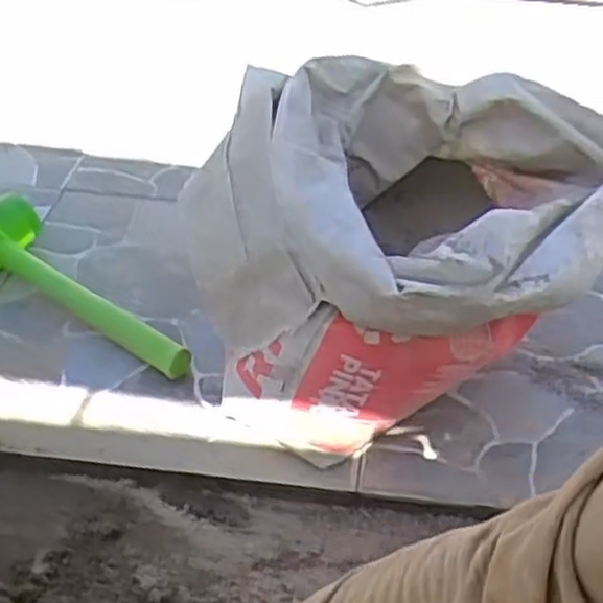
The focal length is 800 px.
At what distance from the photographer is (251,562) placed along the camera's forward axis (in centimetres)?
63.1

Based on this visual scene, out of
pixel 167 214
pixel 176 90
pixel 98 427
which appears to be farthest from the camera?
pixel 176 90

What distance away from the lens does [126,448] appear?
693 mm

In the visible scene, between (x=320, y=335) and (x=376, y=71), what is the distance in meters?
0.253

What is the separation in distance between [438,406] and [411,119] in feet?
0.854

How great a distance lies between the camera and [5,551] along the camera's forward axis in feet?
2.116

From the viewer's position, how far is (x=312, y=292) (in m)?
0.617

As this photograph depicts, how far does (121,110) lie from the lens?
1627mm

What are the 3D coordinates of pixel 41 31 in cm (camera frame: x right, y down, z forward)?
(-47.8, -49.4, 151.9)

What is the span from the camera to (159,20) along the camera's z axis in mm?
1443

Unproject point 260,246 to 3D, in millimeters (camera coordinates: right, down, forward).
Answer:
(-32, -43, 642)

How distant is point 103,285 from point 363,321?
1.147 ft

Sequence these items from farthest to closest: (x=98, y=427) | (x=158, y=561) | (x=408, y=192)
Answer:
(x=408, y=192)
(x=98, y=427)
(x=158, y=561)

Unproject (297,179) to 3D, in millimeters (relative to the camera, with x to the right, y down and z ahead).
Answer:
(-3, -94, 625)

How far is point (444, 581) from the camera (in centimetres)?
35.3

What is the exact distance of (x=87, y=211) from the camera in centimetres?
93.9

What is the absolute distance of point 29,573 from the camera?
2.037ft

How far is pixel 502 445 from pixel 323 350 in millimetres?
197

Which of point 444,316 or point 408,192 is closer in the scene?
point 444,316

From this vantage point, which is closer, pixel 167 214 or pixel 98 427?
pixel 98 427

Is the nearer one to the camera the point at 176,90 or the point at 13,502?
the point at 13,502

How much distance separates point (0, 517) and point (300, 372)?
0.287 metres

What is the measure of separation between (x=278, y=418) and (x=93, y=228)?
14.85 inches
